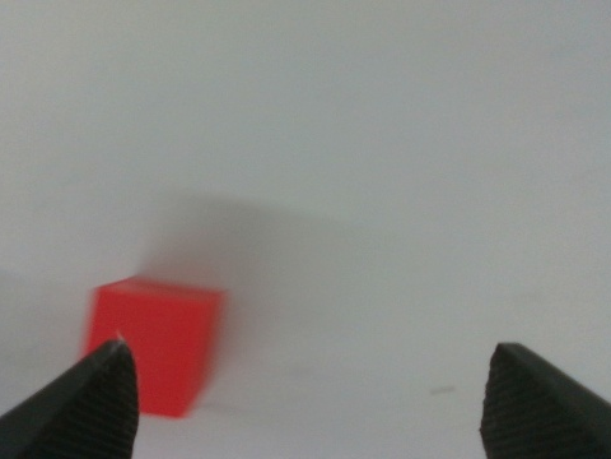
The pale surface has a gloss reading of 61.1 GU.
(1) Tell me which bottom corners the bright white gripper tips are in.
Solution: Both bottom corners, but they're black, not white.
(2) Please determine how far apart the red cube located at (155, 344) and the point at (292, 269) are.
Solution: 0.098m
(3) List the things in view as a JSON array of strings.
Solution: ["red cube", "left gripper finger", "right gripper finger", "pale grey surface"]
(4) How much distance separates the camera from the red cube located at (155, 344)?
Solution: 0.212m
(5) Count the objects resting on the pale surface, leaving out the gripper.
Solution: One
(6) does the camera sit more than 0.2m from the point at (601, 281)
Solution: Yep
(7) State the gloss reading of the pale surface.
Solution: 61.1 GU
